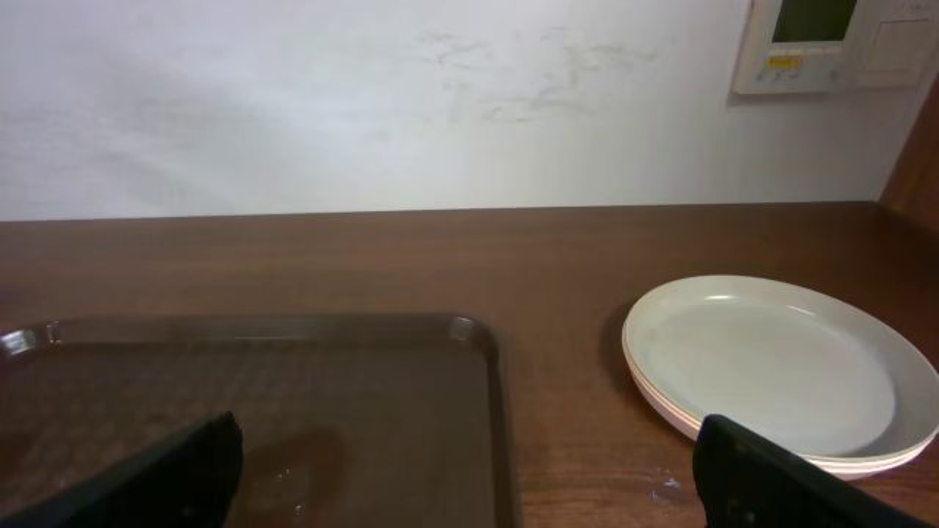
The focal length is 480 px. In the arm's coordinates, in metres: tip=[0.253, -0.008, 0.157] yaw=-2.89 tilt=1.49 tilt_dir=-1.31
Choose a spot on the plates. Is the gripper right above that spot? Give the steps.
Plates: at (763, 368)
Spot straight below the gripper: below the image
Gap right in the image ≈ 0.208 m
Gap up in the image ≈ 0.194 m
Image right, in the arm's axes = (cos(yaw), sin(yaw)) = (cos(-2.89), sin(-2.89)) = (-0.969, -0.249)
Image up, in the arm's axes = (-sin(yaw), cos(yaw)) = (0.249, -0.969)
Move = gap right · image right + gap up · image up = 0.208 · (-0.969, -0.249) + 0.194 · (0.249, -0.969) = (-0.153, -0.240) m
New position = tip + move = (0.253, -0.008) + (-0.153, -0.240) = (0.100, -0.248) m
Length of the move = √((-0.153)² + (-0.240)²) = 0.285 m
Lined up (within 0.02 m)? 0.285 ≥ 0.02, so no
